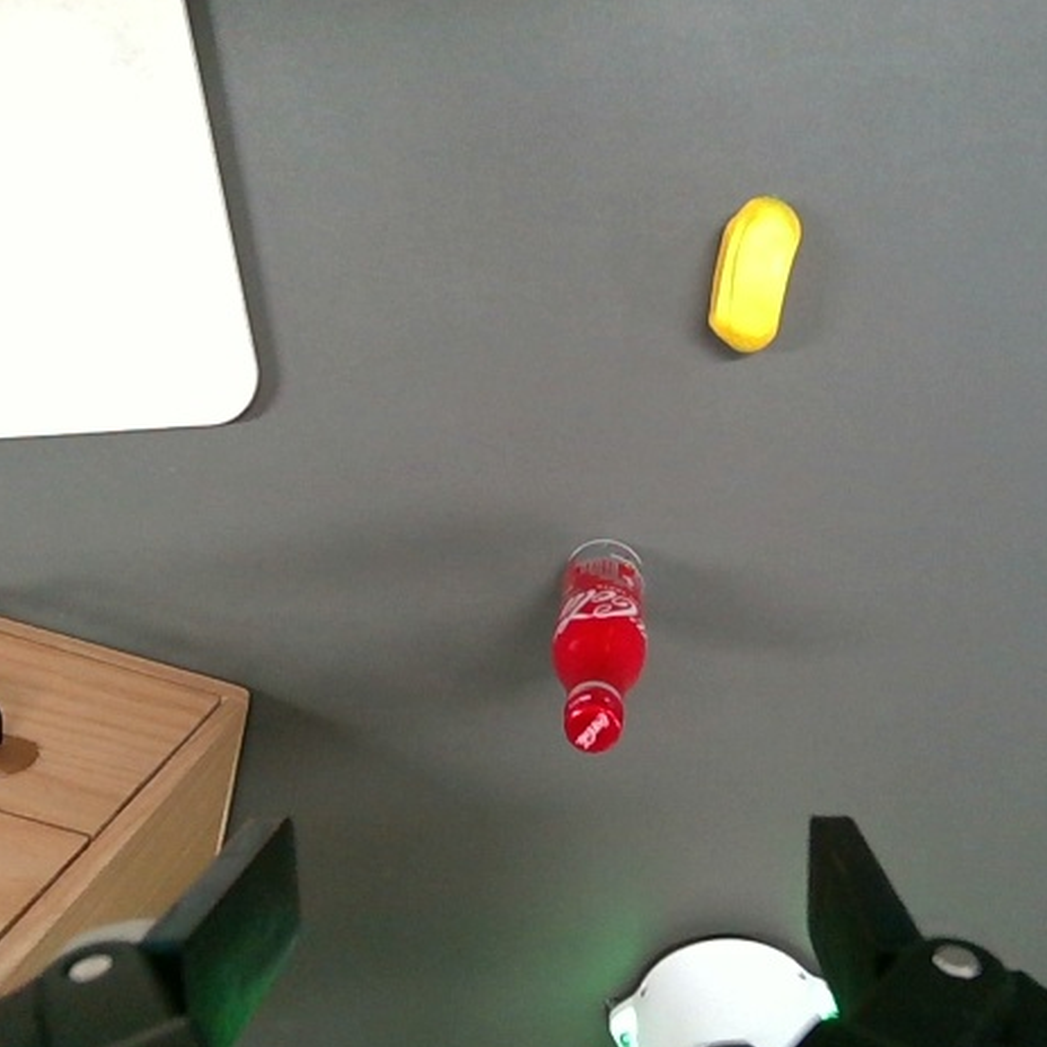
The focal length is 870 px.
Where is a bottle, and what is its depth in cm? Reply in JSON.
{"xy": [599, 648], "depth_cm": 44.8}
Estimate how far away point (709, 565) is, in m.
0.57
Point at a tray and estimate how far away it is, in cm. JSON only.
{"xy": [46, 222], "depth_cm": 50.7}
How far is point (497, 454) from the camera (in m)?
0.55
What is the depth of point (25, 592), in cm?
59.1
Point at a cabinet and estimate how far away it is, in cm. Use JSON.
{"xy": [25, 784], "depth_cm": 46.9}
